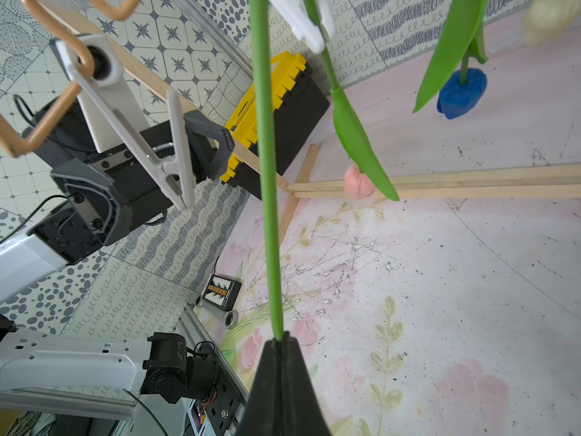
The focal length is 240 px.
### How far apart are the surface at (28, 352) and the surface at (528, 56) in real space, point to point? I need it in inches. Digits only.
31.7

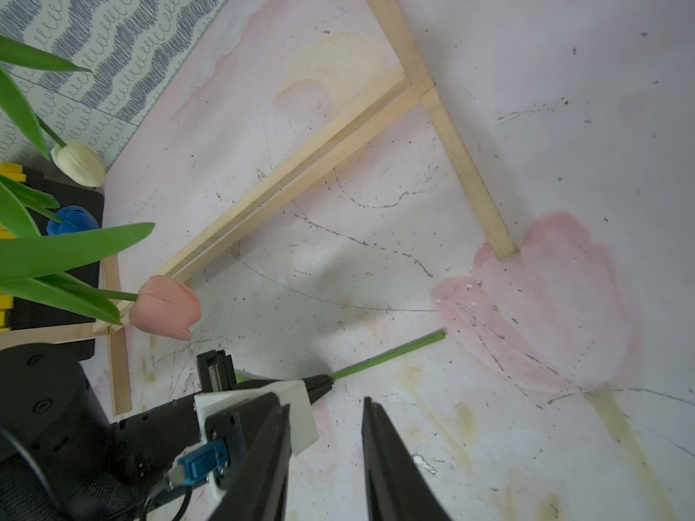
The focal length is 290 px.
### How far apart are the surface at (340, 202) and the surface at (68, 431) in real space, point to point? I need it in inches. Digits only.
9.2

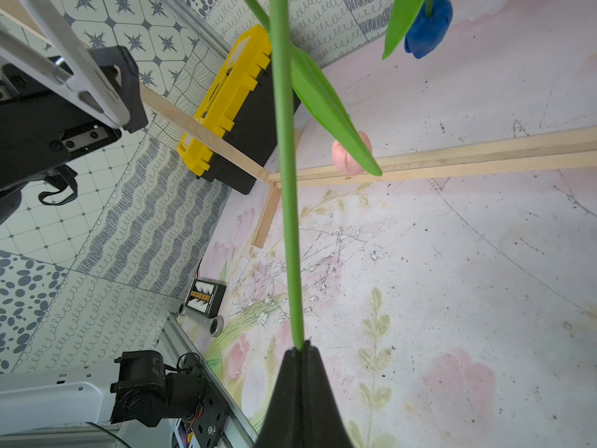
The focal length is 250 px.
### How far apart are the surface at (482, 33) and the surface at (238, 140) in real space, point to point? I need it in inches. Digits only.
18.5

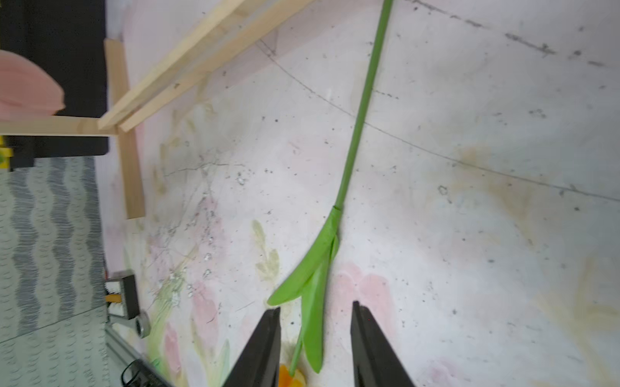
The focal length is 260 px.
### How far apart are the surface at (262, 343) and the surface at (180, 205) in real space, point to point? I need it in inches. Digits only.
11.9

